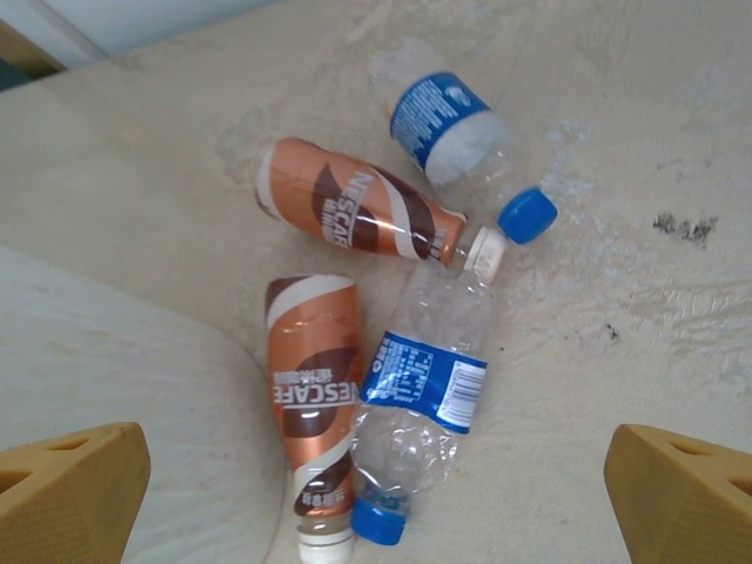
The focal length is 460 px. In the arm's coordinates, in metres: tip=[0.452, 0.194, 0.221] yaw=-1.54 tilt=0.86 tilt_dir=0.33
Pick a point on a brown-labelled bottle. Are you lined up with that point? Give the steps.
Brown-labelled bottle: at (314, 343)
Going straight down, the gripper lands at: (489, 444)
Error right in the picture ≈ -0.086 m
Error up in the picture ≈ 0.053 m
Picture right, in the arm's axes = (cos(yaw), sin(yaw)) = (cos(-1.54), sin(-1.54)) = (0.031, -1.000)
Picture up, in the arm's axes = (-sin(yaw), cos(yaw)) = (1.000, 0.031)
Move = error right × picture right + error up × picture up = -0.086 × (0.031, -1.000) + 0.053 × (1.000, 0.031) = (0.050, 0.088) m
Target = tip + move = (0.452, 0.194) + (0.050, 0.088) = (0.502, 0.282) m
Distance to move = √(0.050² + 0.088²) = 0.101 m
Lined up (within 0.02 m)? 0.101 ≥ 0.02, so no
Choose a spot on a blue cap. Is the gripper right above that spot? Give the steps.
Blue cap: at (529, 214)
Going straight down, the gripper lands at: (489, 444)
Error right in the picture ≈ 0.036 m
Error up in the picture ≈ 0.121 m
Picture right, in the arm's axes = (cos(yaw), sin(yaw)) = (cos(-1.54), sin(-1.54)) = (0.031, -1.000)
Picture up, in the arm's axes = (-sin(yaw), cos(yaw)) = (1.000, 0.031)
Move = error right × picture right + error up × picture up = 0.036 × (0.031, -1.000) + 0.121 × (1.000, 0.031) = (0.122, -0.032) m
Target = tip + move = (0.452, 0.194) + (0.122, -0.032) = (0.574, 0.162) m
Distance to move = √(0.122² + (-0.032)²) = 0.126 m
Lined up (within 0.02 m)? 0.126 ≥ 0.02, so no
